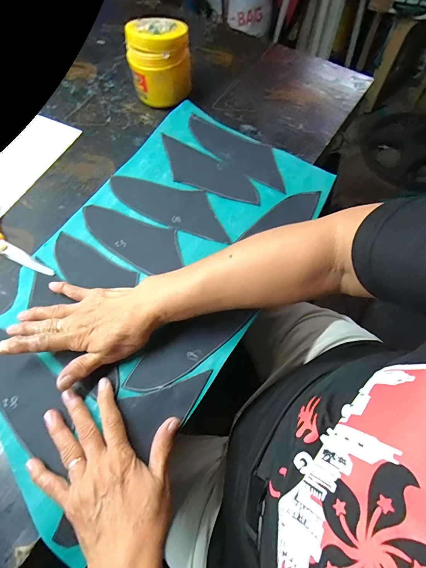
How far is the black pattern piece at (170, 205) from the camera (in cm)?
44.7
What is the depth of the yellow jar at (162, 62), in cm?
49.6
